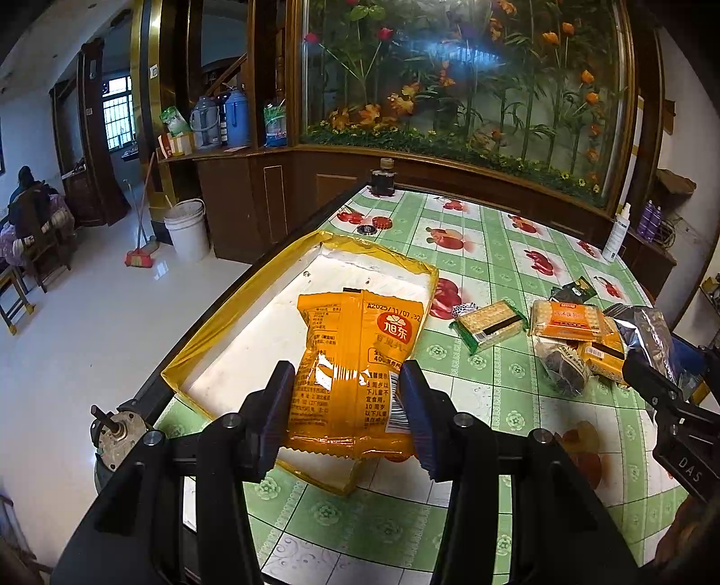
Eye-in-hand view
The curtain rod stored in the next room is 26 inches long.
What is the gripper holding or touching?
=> An orange snack packet
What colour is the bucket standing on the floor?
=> The bucket is white.
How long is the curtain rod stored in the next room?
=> The curtain rod is 26 inches long.
How far off is the orange snack bag at (355, 360) from the yellow-rimmed white tray at (252, 341)?
=> About 212 millimeters.
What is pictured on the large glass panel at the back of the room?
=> Flowers and green plants
